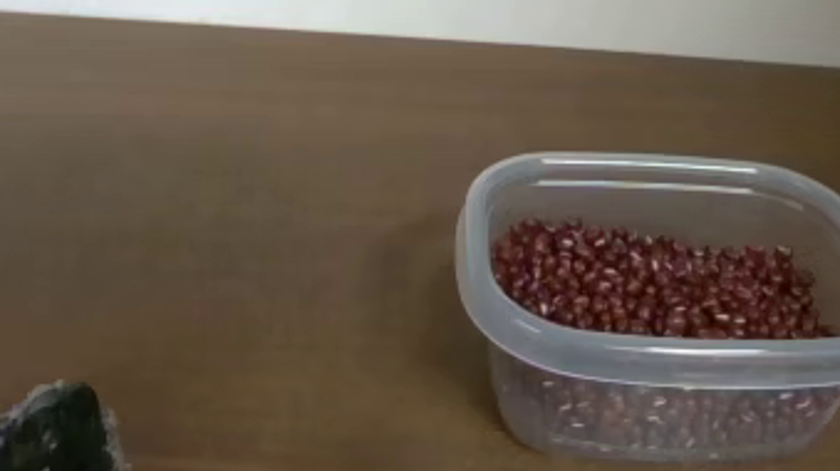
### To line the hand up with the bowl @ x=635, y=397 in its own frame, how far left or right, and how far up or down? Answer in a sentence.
Go 4.4 centimeters to the right and 11.8 centimeters down.

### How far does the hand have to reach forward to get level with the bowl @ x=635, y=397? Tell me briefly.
13.4 centimeters ahead.

